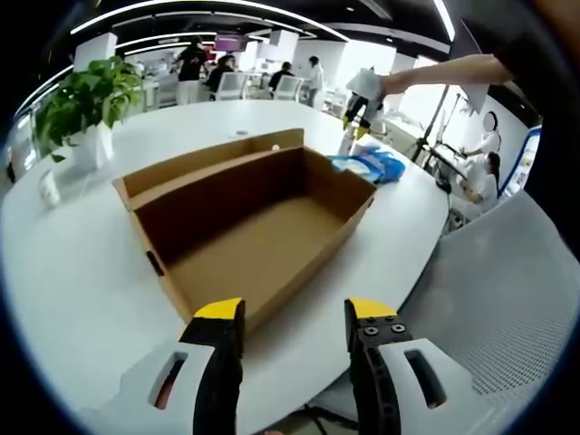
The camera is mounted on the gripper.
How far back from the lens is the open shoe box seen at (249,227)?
About 27.8 centimeters.
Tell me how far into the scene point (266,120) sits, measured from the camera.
About 70.9 centimeters.
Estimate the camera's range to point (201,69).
About 187.6 centimeters.
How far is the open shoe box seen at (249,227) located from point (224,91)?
About 272.7 centimeters.
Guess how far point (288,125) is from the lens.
About 70.1 centimeters.
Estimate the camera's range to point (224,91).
About 213.9 centimeters.
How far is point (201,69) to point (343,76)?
About 391.7 centimeters.
